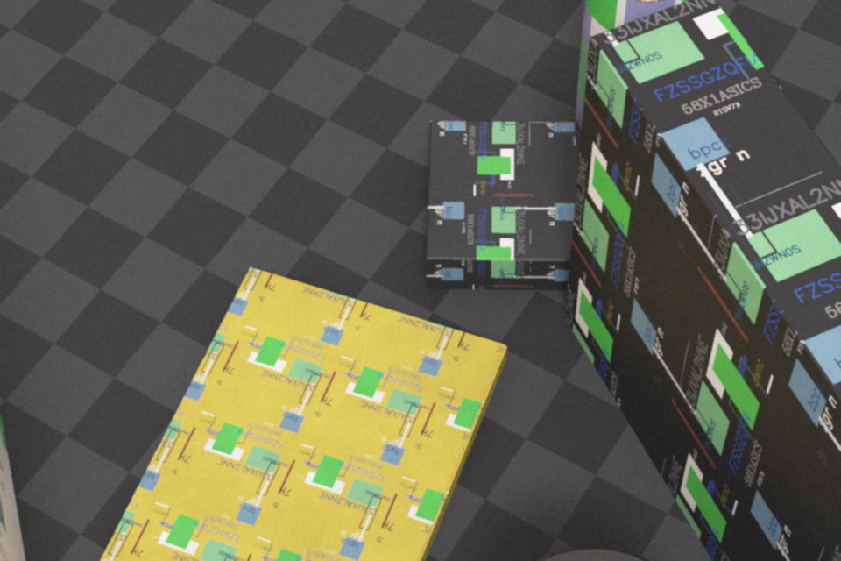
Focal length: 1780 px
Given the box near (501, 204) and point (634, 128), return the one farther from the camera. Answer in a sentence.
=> My answer is the box near (501, 204).
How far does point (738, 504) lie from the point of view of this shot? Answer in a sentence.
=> I'd say 73.7 cm.
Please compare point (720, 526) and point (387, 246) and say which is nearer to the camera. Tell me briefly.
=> Point (720, 526).
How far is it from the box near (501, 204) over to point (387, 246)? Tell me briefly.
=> Close to 6.3 cm.
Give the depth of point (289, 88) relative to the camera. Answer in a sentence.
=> It's 95.4 cm away.
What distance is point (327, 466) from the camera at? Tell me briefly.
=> Depth: 81.4 cm.
